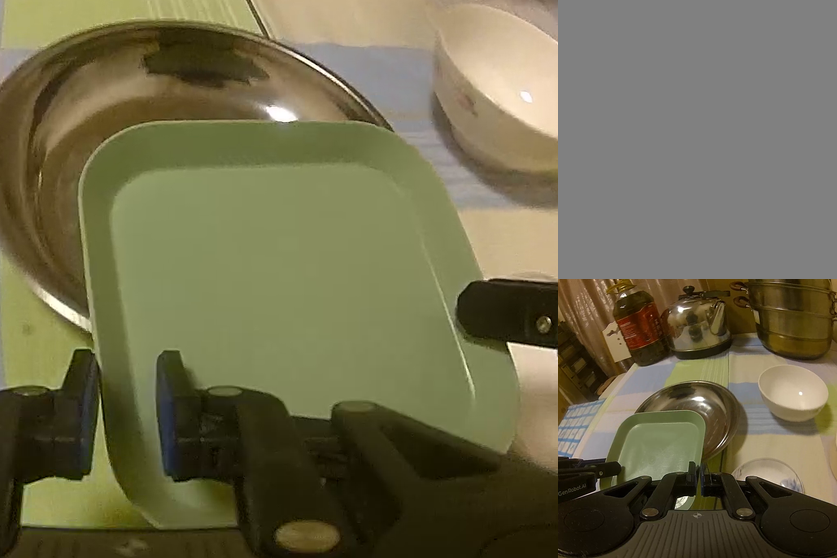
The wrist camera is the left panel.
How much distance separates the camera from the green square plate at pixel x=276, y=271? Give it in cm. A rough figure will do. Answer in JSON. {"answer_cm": 20}
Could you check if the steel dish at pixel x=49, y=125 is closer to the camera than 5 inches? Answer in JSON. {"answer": false}
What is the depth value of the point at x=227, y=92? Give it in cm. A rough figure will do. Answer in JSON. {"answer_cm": 33}
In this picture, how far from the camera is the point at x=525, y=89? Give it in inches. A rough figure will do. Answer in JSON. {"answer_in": 15}
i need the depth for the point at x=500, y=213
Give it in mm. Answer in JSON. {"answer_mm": 352}
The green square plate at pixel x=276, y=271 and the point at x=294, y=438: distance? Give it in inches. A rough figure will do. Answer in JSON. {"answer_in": 4}
